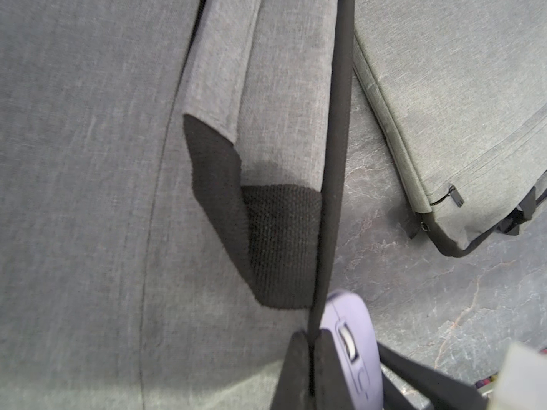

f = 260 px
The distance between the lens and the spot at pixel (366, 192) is 25.7 cm.
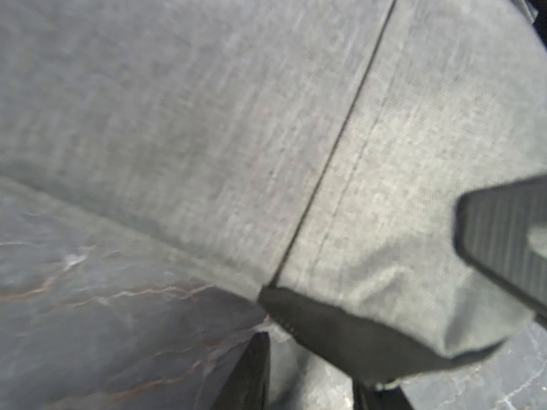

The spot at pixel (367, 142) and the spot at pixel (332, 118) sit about 1.2 cm from each other.
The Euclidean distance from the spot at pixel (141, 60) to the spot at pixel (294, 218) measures 5.7 cm.
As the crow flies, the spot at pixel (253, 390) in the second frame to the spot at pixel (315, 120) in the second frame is 7.1 cm.
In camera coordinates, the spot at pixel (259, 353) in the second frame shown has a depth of 8.2 cm.
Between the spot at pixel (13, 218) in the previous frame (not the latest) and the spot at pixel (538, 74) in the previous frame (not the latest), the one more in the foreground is the spot at pixel (13, 218) in the previous frame (not the latest).
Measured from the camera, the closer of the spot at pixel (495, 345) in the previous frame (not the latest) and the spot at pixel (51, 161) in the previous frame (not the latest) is the spot at pixel (51, 161) in the previous frame (not the latest).
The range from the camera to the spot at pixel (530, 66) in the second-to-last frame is 23.8 cm.
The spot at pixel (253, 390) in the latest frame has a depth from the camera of 7.1 cm.
